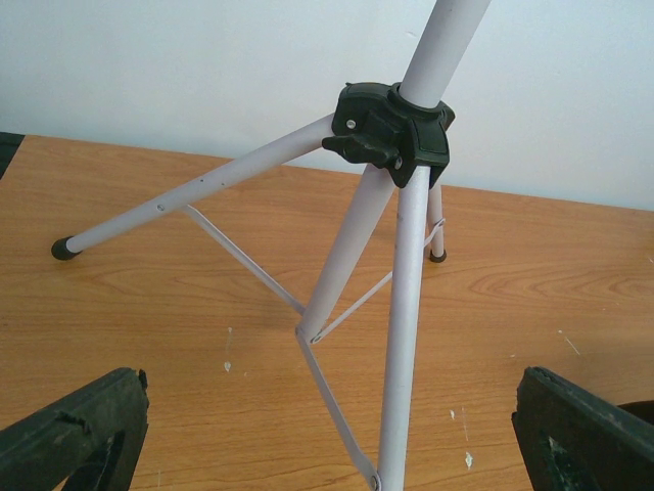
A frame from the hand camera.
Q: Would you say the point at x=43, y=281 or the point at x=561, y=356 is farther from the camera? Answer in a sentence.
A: Seen from the camera, of the point at x=43, y=281 and the point at x=561, y=356 the further one is the point at x=561, y=356.
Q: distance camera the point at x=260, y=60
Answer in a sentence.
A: As far as I can tell, the point at x=260, y=60 is 441 mm from the camera.
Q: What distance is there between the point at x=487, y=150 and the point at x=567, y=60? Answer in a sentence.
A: Measured in 3D, the distance from the point at x=487, y=150 to the point at x=567, y=60 is 145 mm.
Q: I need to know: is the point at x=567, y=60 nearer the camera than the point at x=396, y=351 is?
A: no
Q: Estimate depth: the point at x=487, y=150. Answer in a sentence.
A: The point at x=487, y=150 appears at a camera distance of 588 mm.
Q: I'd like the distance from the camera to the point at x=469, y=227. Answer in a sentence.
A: The camera sees the point at x=469, y=227 at a depth of 562 mm.
